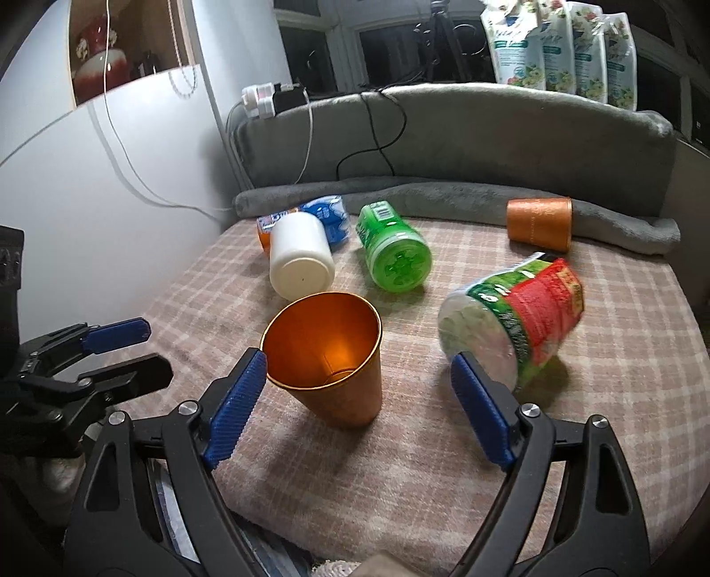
Q: Quick one: the upright orange metal cup near <328, 360> or point <424, 177>, which is farther out from the camera?
A: point <424, 177>
Q: Point <304, 61> — depth, in inches? Digits only.
A: 31.2
Q: Give me the depth of point <200, 345>. Answer in inches. Digits only.
A: 10.7
